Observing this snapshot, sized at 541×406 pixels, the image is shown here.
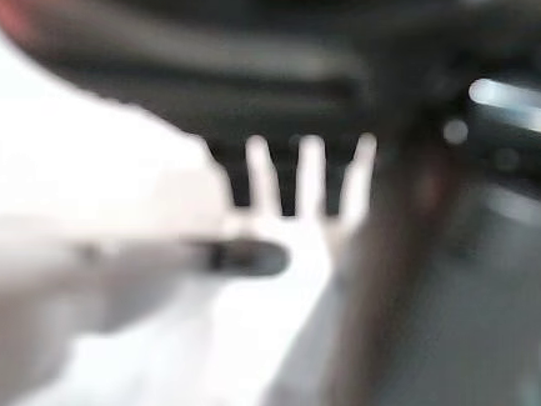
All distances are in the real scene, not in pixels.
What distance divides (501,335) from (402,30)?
4.2 centimetres

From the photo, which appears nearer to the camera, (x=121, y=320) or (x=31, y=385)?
(x=31, y=385)

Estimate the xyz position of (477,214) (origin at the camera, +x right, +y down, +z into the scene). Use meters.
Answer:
(0.024, 0.001, 0.043)

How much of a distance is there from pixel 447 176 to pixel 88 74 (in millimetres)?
49

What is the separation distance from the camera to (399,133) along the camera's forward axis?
0.060 metres

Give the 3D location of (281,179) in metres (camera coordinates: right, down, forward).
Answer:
(0.006, -0.011, 0.179)

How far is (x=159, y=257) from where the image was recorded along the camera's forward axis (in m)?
0.099

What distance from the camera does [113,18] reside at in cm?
4.8

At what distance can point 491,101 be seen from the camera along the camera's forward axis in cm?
4.9

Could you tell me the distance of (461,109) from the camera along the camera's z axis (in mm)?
51

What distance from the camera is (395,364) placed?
57 mm

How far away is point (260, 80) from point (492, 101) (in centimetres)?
3.1

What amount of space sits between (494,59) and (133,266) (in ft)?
0.254

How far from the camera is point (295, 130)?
0.066 m

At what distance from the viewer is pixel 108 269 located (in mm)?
79

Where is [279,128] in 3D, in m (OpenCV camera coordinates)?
(0.002, -0.013, 0.067)

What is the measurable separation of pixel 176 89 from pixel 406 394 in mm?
61

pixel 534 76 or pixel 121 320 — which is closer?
pixel 534 76

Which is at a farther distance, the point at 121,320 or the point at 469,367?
the point at 121,320

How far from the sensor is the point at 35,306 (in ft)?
0.167

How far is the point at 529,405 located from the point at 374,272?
0.135 meters
